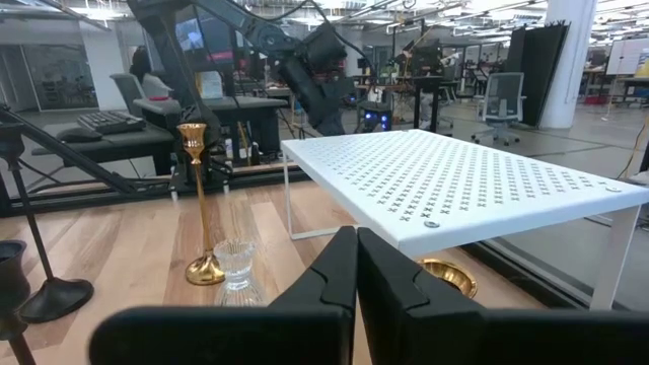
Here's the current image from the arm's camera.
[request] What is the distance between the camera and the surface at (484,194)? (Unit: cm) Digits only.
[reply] 25.4
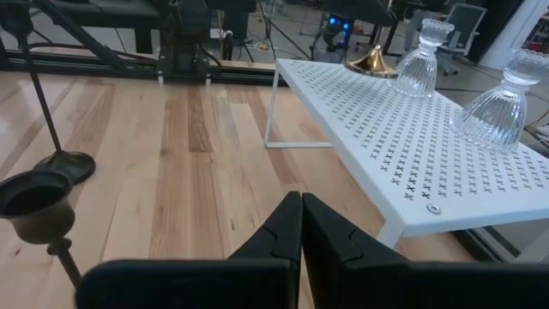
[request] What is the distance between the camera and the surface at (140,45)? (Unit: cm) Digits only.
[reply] 95.8
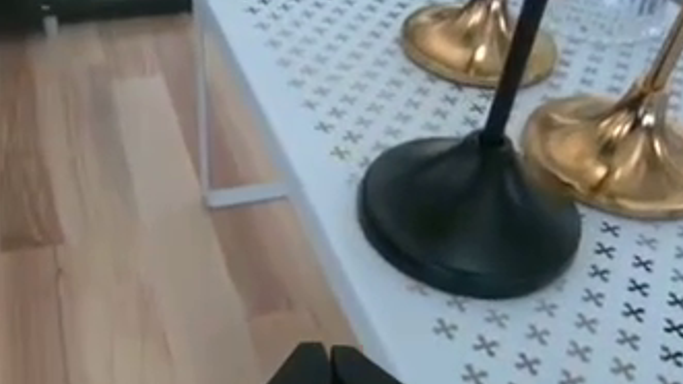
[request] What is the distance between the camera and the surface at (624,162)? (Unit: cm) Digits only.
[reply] 23.0
